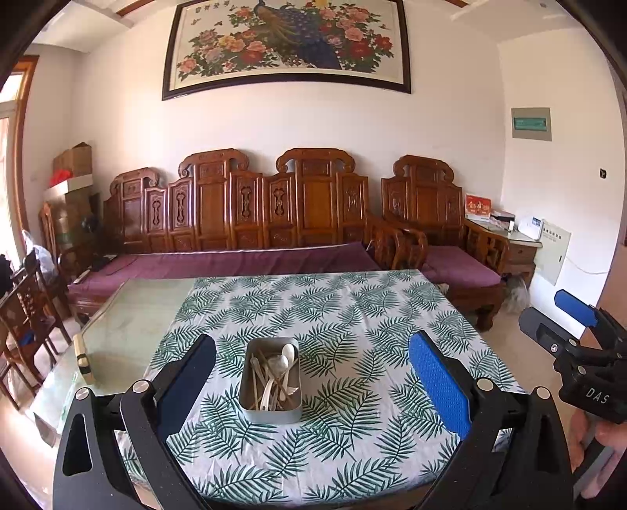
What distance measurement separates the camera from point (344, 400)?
1.489 feet

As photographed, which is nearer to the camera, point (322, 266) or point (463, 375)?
point (463, 375)

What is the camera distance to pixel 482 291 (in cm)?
114.7

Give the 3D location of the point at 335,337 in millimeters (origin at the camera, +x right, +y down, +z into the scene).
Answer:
(62, 193, 642)

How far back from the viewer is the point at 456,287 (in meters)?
1.112

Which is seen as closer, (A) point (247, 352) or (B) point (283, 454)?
(B) point (283, 454)

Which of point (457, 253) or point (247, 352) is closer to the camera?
point (247, 352)

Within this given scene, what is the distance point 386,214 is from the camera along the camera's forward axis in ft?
5.208

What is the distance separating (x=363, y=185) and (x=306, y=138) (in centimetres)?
49.8

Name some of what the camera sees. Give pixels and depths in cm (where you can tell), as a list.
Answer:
- utensils [274,373]: 49.7 cm
- leaf-print tablecloth [352,314]: 73.9 cm
- table [129,314]: 68.0 cm
- grey metal tin [270,407]

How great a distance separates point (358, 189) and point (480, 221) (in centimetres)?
103.8

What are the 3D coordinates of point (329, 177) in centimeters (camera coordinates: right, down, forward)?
(10.9, -58.6, 150.9)

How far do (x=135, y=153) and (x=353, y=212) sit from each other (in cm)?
173.0

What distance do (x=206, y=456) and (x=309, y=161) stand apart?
157.2 cm

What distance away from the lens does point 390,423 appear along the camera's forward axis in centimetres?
39.2

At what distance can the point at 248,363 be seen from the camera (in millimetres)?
508

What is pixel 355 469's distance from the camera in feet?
1.005

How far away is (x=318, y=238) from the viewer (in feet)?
5.211
